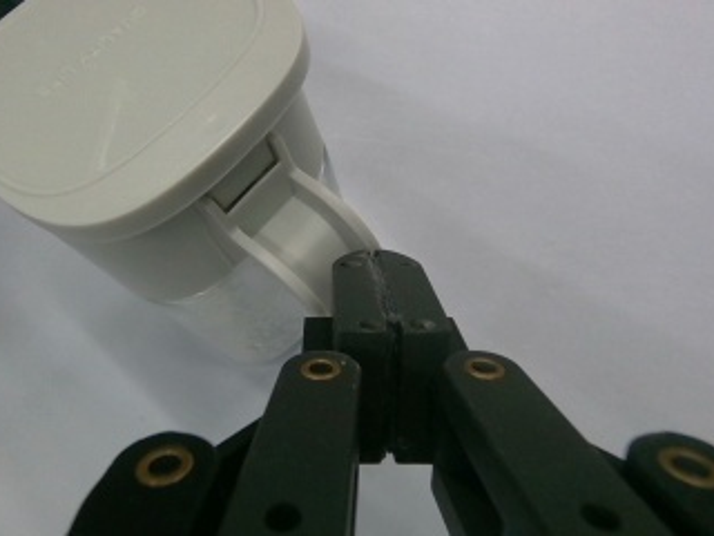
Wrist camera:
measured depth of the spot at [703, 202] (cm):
19
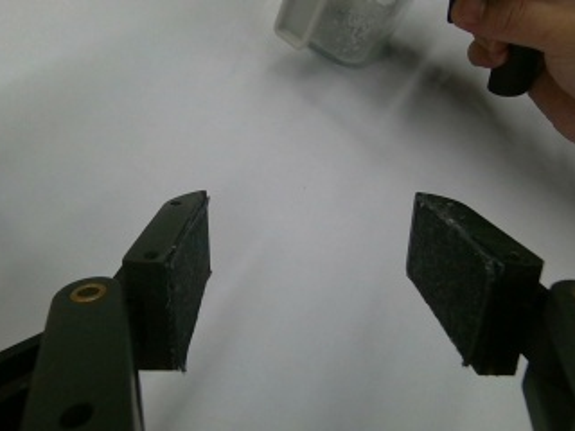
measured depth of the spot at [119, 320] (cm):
6
